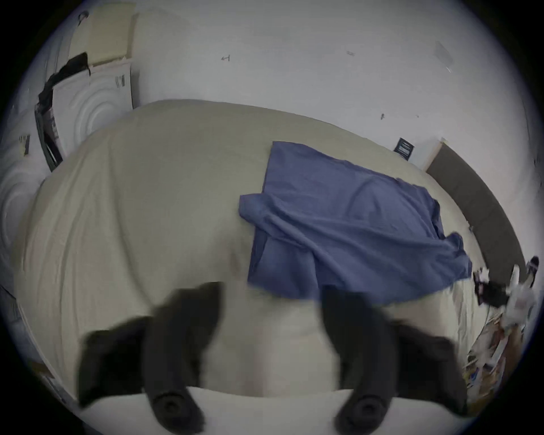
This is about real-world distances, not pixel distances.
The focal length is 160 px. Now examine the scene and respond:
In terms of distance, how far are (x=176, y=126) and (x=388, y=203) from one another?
0.609 meters

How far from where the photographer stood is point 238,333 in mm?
123

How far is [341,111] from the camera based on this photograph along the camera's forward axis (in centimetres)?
75.1

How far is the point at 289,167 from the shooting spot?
308 millimetres

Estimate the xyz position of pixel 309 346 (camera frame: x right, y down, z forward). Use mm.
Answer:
(37, 129, 126)

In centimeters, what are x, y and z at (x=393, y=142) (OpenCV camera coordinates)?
(85.2, -53.5, 83.3)

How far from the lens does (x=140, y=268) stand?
0.134 metres

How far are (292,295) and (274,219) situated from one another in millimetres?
99

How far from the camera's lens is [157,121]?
1.322 feet

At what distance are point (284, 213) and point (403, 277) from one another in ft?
0.746

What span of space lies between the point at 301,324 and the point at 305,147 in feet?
1.204

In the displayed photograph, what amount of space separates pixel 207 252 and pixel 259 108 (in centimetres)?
80.7

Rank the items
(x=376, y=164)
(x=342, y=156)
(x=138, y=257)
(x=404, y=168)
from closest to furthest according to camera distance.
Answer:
(x=138, y=257) → (x=342, y=156) → (x=376, y=164) → (x=404, y=168)

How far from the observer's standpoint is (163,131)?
34.5 centimetres

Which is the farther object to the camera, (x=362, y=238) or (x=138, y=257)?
(x=362, y=238)

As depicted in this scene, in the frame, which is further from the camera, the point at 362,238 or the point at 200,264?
the point at 362,238

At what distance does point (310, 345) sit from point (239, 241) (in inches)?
5.52

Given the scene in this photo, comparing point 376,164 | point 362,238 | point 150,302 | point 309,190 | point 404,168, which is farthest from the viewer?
point 404,168

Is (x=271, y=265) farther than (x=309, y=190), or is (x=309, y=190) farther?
(x=309, y=190)

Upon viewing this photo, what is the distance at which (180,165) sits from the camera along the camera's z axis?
0.255m

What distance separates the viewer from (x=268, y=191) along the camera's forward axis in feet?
0.819

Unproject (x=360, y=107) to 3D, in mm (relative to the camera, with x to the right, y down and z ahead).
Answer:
(524, -659, 710)

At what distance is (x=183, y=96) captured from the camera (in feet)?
2.247
